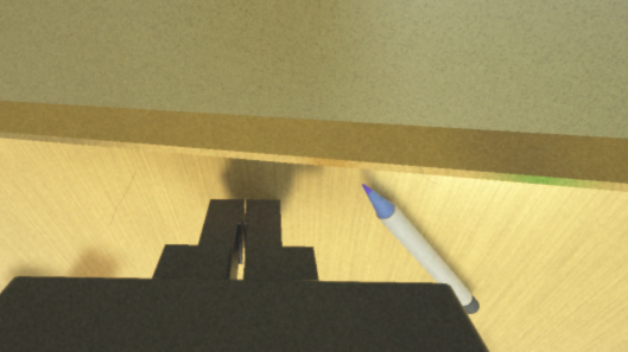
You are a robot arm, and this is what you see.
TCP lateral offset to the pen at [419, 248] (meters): right: 0.074
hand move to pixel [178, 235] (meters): left: 0.040 / down: 0.030 / forward: 0.022
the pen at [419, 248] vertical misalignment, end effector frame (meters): down: 0.002
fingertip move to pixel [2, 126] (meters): left: 0.122 / up: 0.034 / forward: 0.028
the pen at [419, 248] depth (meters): 0.138
